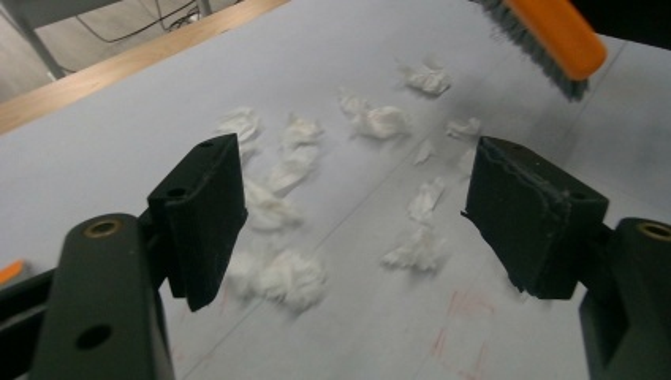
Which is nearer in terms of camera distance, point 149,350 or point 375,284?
point 149,350

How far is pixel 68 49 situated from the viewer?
5.124ft

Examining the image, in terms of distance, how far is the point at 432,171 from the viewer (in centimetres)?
27.1

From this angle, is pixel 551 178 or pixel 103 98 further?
pixel 103 98

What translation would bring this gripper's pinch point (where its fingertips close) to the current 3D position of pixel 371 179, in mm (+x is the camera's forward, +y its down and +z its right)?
(160, -4, 23)

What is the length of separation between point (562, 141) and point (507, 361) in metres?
0.20

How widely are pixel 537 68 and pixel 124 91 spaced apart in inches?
17.04

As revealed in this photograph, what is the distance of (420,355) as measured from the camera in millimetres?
187

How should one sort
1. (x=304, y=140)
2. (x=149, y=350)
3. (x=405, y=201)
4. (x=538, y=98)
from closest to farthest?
1. (x=149, y=350)
2. (x=405, y=201)
3. (x=304, y=140)
4. (x=538, y=98)

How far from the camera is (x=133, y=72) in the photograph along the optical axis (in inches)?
16.11

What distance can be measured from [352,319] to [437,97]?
0.759ft

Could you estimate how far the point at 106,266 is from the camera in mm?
63

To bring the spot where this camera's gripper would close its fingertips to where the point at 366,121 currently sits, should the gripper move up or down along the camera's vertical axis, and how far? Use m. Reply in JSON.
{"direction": "up", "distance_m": 0.054}

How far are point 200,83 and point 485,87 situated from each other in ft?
0.96

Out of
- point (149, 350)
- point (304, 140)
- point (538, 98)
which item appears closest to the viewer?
point (149, 350)

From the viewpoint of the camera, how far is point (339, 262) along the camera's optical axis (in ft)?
0.73

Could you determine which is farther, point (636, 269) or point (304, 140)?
point (304, 140)

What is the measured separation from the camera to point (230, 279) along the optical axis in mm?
217

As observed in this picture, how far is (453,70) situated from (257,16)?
267 mm

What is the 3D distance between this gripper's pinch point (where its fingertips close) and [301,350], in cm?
12.7

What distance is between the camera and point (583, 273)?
79 millimetres

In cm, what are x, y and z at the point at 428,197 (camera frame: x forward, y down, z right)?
(25.0, 0.5, 6.7)

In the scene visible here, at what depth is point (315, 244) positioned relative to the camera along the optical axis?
232mm

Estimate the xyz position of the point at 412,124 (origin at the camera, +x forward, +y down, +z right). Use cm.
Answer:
(30.9, -5.9, 6.9)

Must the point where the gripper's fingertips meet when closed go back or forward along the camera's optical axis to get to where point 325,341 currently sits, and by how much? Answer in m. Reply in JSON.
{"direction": "forward", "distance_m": 0.085}

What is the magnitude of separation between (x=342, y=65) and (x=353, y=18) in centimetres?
11.8

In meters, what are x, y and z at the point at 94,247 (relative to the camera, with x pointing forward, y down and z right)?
(0.067, 0.011, -0.048)
